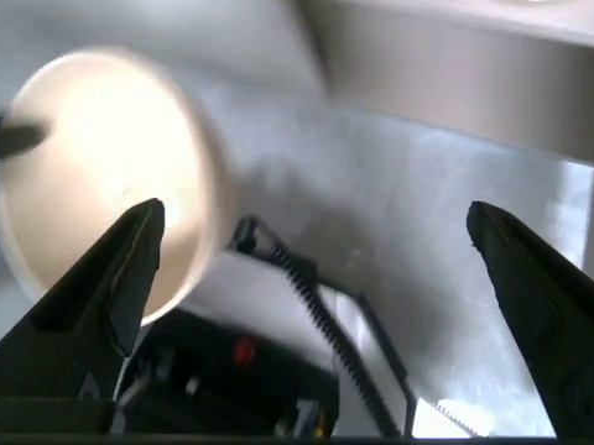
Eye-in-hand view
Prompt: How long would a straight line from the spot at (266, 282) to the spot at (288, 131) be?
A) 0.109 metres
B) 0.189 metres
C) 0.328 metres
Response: C

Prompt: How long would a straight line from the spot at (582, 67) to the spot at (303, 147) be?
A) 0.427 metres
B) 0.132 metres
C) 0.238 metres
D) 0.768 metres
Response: A

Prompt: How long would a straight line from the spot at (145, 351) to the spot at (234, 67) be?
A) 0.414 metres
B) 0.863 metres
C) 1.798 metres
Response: A

